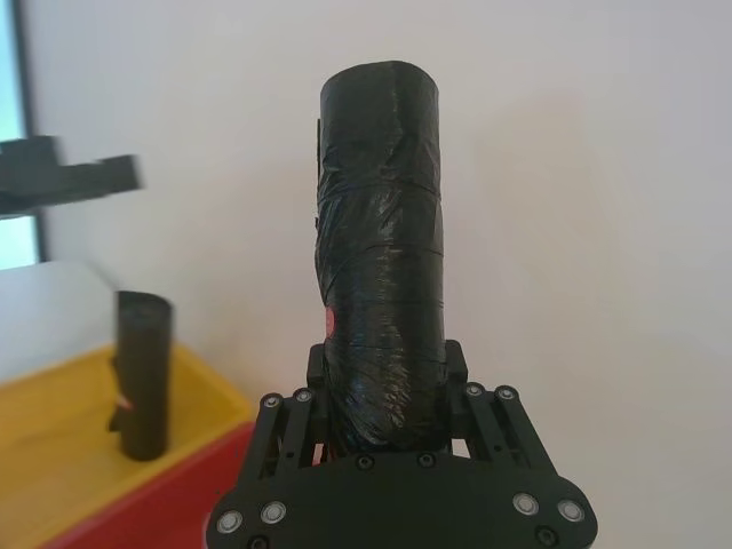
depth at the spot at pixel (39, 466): 0.41 m
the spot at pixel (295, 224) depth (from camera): 0.41 m
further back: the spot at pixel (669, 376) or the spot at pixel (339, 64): the spot at pixel (339, 64)
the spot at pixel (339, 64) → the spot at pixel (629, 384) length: 0.29 m
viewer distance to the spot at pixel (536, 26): 0.24 m
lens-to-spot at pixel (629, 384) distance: 0.25 m
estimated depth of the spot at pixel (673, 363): 0.24 m
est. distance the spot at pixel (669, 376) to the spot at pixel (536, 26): 0.20 m
